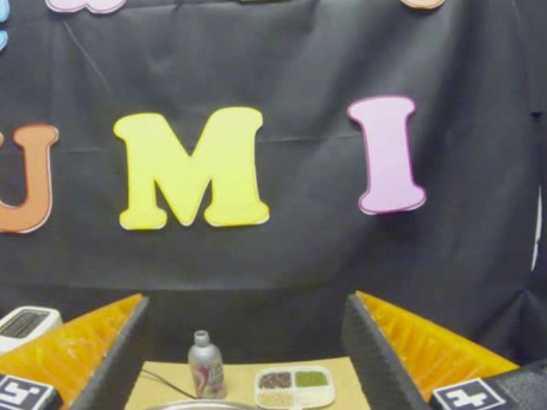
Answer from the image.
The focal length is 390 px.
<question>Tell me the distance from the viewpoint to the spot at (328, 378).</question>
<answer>75.0 cm</answer>
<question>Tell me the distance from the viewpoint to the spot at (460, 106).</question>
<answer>84.0 cm</answer>
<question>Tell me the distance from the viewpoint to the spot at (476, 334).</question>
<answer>92.8 cm</answer>
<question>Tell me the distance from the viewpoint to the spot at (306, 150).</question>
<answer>85.7 cm</answer>
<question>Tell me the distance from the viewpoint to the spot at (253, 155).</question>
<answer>85.8 cm</answer>
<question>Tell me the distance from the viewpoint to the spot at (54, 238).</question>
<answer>86.1 cm</answer>
